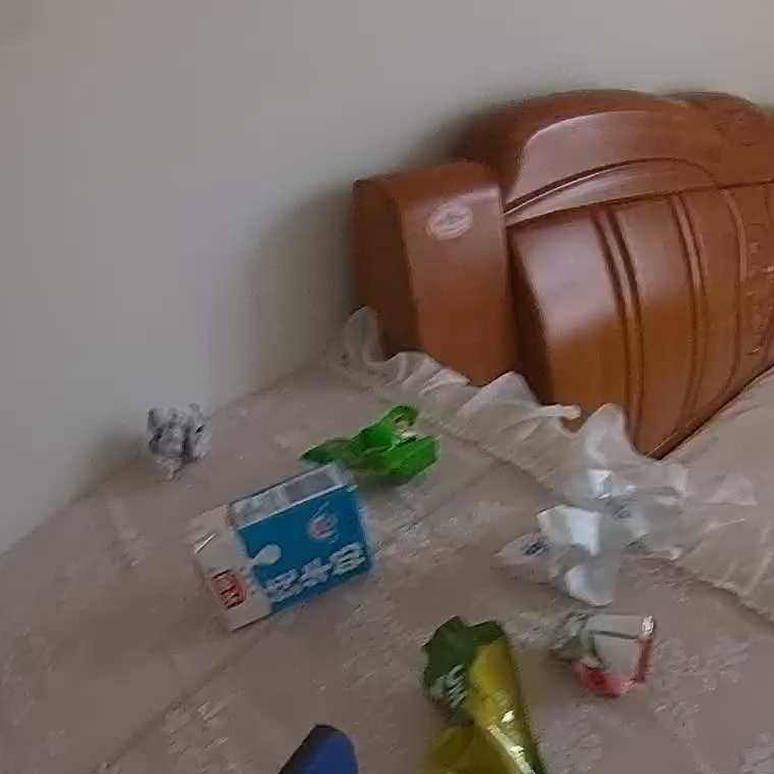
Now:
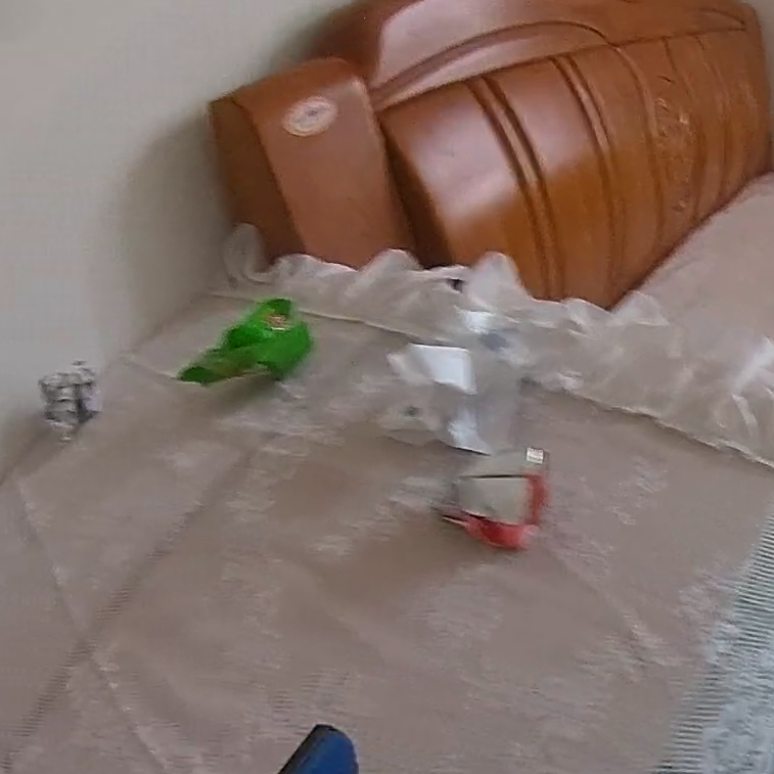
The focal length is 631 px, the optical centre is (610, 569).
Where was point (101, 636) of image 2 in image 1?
[207, 691]
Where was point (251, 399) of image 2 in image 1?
[370, 496]
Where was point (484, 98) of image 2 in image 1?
[601, 226]
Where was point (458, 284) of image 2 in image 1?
[568, 425]
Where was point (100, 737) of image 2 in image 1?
out of view
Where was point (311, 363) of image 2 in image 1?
[431, 475]
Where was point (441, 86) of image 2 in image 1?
[567, 209]
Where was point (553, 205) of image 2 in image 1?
[645, 337]
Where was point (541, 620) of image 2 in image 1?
[633, 761]
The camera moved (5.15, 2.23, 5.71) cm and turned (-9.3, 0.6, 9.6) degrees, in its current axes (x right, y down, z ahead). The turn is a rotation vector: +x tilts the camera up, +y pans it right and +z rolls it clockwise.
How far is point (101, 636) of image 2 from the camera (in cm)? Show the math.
In image 1: (207, 691)
Lens distortion: too large to triangulate
Depth ≈ 26.3 cm
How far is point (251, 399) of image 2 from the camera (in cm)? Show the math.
In image 1: (370, 496)
Lens distortion: too large to triangulate
Depth ≈ 37.0 cm
